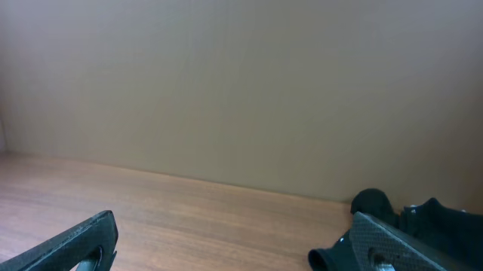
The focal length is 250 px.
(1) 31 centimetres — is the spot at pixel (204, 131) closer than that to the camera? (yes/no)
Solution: no
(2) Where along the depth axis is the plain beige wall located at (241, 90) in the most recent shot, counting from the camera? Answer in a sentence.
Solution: It's 59.4 centimetres away.
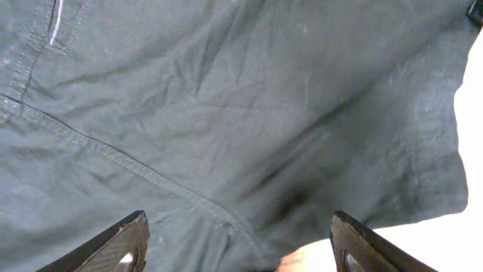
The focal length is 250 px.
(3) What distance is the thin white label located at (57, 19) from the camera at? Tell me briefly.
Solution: 20.6 centimetres, roughly.
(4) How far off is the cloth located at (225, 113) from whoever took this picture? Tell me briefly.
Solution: Estimated at 23.2 centimetres.
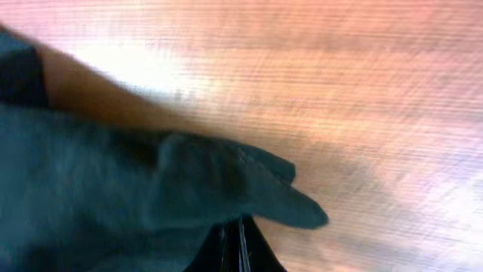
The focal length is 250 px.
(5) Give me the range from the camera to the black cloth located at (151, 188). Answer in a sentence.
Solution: I'd estimate 11.2 centimetres.
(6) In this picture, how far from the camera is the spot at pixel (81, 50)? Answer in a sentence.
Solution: It's 14.2 centimetres away.
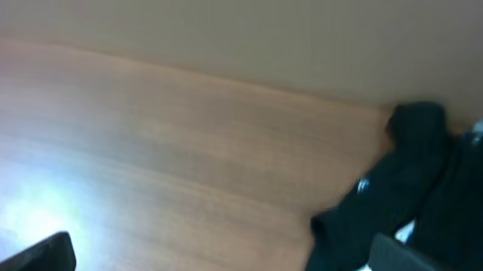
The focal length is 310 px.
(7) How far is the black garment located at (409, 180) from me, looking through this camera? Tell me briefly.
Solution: Around 42.2 centimetres.
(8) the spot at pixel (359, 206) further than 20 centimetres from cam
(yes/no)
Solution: yes
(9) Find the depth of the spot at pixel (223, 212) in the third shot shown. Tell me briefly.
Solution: Around 10.6 centimetres.
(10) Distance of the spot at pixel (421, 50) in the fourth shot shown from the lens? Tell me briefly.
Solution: 44.6 centimetres.
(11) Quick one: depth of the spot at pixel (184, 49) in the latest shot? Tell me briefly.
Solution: Roughly 56.6 centimetres.
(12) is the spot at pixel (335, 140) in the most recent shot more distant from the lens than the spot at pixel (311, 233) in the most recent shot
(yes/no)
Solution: yes
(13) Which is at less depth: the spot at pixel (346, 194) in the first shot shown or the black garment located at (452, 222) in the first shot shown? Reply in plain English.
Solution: Closer: the black garment located at (452, 222) in the first shot shown
